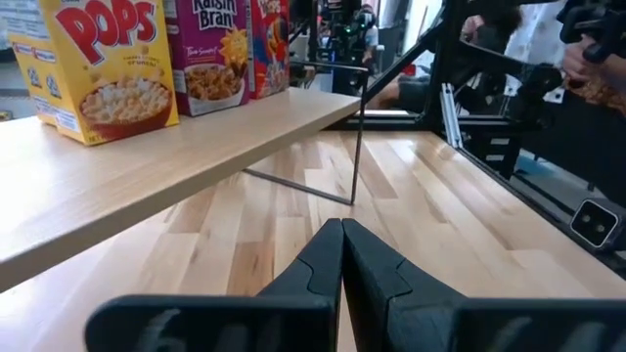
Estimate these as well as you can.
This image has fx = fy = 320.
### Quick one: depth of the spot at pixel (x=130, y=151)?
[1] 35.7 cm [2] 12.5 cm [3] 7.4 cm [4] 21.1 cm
4

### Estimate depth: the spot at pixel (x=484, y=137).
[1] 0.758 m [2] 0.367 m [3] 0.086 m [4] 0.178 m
1

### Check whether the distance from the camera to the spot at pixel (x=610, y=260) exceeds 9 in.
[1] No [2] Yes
2

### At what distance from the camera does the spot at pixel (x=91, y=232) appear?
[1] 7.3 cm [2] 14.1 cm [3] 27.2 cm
2

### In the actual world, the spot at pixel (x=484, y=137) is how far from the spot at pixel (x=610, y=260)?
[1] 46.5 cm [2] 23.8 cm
1

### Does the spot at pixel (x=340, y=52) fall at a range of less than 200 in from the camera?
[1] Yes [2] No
1

